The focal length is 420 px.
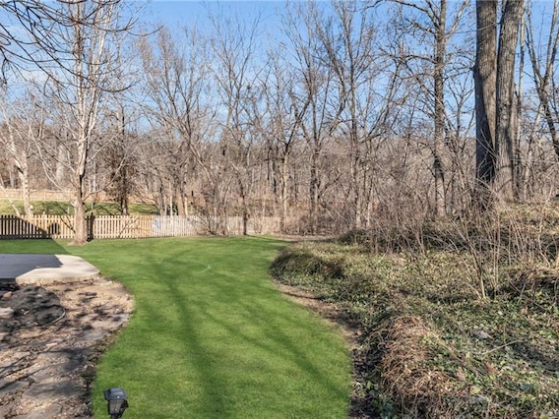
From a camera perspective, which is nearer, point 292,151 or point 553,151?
point 553,151

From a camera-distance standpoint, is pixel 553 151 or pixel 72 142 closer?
pixel 553 151

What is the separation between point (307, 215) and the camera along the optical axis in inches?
861

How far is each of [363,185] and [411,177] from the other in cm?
625

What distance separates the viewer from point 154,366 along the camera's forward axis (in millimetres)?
4162

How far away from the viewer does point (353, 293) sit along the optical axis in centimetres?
703

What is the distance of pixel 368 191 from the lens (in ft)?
37.8

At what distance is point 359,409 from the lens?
356 cm

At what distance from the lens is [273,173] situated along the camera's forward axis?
980 inches

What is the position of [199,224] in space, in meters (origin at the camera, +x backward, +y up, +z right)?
(-20.05, -0.73, -3.87)

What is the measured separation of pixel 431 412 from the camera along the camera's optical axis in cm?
308

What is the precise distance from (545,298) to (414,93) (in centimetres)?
869

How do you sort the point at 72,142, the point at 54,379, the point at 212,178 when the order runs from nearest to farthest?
1. the point at 54,379
2. the point at 72,142
3. the point at 212,178

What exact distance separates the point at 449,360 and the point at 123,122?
18.2 m

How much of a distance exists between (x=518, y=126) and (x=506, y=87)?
87 centimetres

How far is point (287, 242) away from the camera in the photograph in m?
17.1

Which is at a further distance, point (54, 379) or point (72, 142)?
point (72, 142)

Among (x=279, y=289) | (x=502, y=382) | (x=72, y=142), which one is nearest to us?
(x=502, y=382)

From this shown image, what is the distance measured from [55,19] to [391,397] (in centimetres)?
416

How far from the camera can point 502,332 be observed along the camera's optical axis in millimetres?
4215

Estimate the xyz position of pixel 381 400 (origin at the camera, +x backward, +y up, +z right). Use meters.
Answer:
(-3.58, -1.63, 0.86)

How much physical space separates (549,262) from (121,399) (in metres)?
5.29

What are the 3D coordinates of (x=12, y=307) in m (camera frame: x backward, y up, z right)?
(-5.99, -1.43, -3.90)
